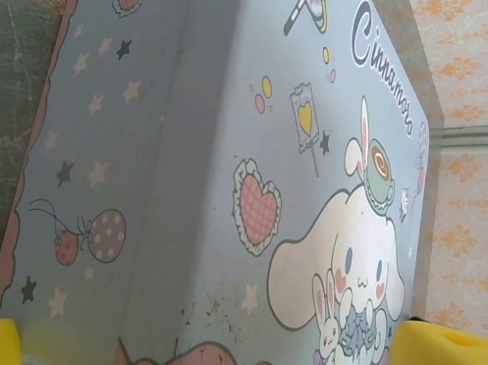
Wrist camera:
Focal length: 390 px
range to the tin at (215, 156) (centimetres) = 6.8
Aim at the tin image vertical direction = up
